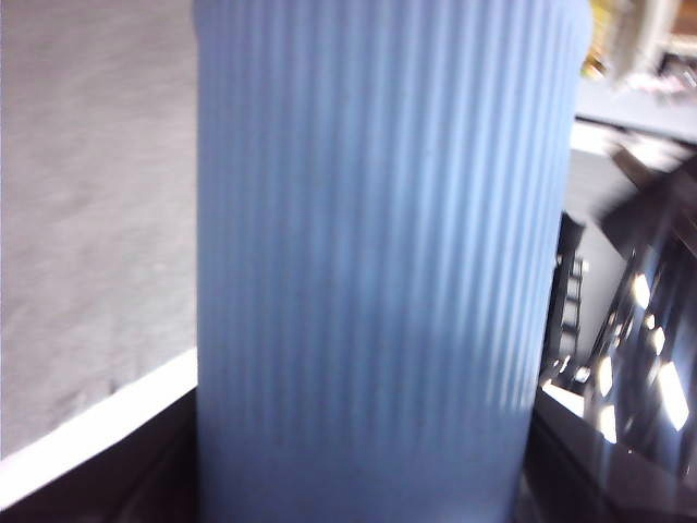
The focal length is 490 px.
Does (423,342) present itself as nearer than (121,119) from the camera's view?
Yes

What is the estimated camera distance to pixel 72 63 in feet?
0.657

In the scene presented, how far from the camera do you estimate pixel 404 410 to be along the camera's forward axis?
2.55 inches

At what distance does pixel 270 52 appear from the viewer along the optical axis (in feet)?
0.193

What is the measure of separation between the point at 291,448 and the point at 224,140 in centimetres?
4.2

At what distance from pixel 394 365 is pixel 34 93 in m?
0.197

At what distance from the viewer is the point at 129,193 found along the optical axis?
24.5 centimetres

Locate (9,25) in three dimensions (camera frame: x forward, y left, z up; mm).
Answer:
(174, 125, 83)

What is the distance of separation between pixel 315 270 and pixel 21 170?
18.7 centimetres

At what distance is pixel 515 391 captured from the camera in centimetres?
7.3

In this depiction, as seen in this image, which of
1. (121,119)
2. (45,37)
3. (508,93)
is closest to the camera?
(508,93)

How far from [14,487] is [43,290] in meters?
0.099

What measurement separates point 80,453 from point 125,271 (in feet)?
0.337

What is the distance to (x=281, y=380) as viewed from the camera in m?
0.065

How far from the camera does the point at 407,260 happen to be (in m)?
0.061

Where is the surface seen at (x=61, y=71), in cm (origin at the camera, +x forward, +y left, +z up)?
(19.7, 12.0, 7.5)

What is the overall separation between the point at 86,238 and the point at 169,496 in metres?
0.195

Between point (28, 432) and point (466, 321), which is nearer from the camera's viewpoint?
point (466, 321)

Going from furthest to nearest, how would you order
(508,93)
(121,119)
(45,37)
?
(121,119)
(45,37)
(508,93)

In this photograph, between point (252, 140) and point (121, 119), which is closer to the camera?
point (252, 140)

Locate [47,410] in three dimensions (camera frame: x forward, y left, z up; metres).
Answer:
(0.238, 0.151, -0.072)

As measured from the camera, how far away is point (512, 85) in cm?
6.0

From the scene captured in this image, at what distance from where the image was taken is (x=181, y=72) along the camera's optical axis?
9.99 inches
